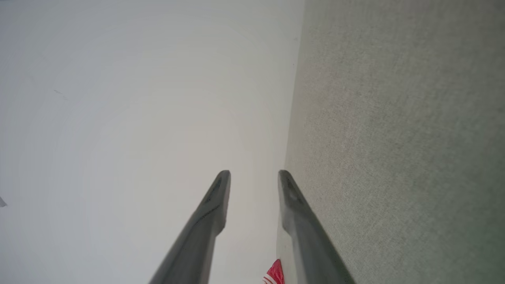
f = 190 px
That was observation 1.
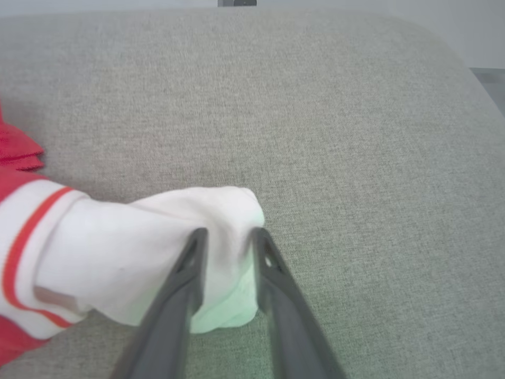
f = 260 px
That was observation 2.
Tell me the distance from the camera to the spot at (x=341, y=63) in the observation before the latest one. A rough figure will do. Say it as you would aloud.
twenty centimetres
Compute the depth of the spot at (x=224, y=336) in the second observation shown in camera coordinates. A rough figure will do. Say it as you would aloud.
thirteen centimetres
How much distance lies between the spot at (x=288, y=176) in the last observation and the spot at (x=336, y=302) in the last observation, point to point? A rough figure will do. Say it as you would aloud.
eight centimetres
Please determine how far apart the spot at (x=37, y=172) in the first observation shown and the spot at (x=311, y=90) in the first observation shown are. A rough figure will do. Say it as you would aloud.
seventy-nine centimetres
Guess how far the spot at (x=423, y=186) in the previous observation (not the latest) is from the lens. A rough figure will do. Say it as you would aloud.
twelve centimetres
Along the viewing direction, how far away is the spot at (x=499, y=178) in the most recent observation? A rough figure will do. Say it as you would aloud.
twenty centimetres
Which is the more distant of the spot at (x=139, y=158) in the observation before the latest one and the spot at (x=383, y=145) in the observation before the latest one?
the spot at (x=139, y=158) in the observation before the latest one
